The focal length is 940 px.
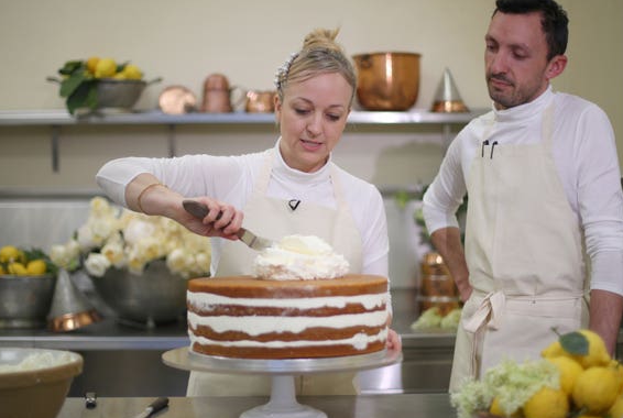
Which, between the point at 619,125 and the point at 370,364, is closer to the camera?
the point at 370,364

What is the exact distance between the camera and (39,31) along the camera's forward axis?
4075 mm

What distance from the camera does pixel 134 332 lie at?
3.35 meters

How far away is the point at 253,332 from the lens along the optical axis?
1.61 metres

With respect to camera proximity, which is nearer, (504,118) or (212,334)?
(212,334)

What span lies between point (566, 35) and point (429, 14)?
1777 millimetres

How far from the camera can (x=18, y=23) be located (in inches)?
160

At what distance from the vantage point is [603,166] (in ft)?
7.43

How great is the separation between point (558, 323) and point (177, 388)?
5.04 feet

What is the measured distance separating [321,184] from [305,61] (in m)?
0.30

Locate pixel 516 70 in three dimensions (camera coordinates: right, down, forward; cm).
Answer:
(52, -35, 237)

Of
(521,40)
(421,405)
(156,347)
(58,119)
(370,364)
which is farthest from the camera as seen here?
(58,119)

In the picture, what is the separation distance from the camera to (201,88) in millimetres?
4080

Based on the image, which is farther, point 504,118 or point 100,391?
point 100,391

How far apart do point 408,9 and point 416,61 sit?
376mm

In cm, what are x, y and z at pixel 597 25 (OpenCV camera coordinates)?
(122, -78, 401)

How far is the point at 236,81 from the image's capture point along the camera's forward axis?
4098 millimetres

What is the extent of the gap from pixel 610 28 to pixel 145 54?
1984 mm

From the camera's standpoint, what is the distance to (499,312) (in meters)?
2.36

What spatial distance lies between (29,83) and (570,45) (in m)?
2.37

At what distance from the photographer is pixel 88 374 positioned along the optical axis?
3.36 m

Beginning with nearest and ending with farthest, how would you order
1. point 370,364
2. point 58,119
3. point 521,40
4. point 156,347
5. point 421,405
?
point 370,364, point 421,405, point 521,40, point 156,347, point 58,119

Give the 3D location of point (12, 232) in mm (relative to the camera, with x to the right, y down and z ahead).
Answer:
(-1322, 105, 4124)
